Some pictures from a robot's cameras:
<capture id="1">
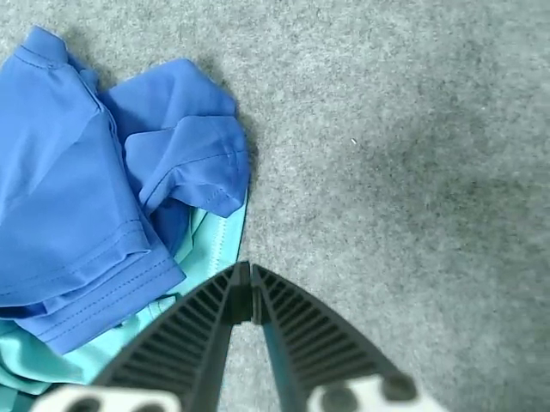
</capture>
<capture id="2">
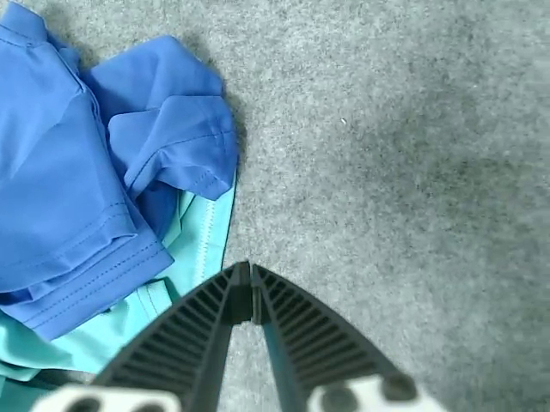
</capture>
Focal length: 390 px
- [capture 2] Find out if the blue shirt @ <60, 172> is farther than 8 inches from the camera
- no
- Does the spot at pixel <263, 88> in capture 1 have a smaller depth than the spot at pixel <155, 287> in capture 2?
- no
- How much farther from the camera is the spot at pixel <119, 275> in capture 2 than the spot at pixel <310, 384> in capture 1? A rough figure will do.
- 2 inches
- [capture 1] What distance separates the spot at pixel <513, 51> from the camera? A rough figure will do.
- around 7 inches
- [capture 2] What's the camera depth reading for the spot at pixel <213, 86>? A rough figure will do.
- around 7 inches
